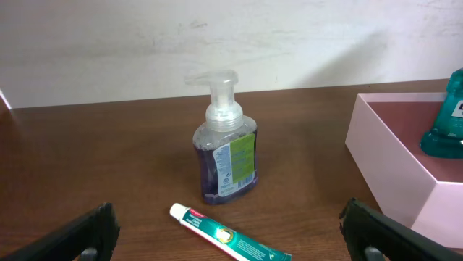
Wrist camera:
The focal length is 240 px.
Operator: Were the photo printed and hung upside down on a wall, which of the toothpaste tube or the teal mouthwash bottle at <441, 144> would be seen nearer the floor?
Robot: the teal mouthwash bottle
Operator: Turn the image a quarter turn anticlockwise: which of the toothpaste tube or the teal mouthwash bottle at <441, 144> is then nearer the left-hand edge?
Robot: the teal mouthwash bottle
Operator: Suppose a robot must pull the teal mouthwash bottle at <441, 144>, not push it, so it lines up with the image centre. Which side of the teal mouthwash bottle at <441, 144> should the gripper hold, left or right?
Robot: left
Operator: Looking from the camera, where would a wedge on the toothpaste tube stop it from drifting sideways into the teal mouthwash bottle at <441, 144>, right or left?
Robot: right
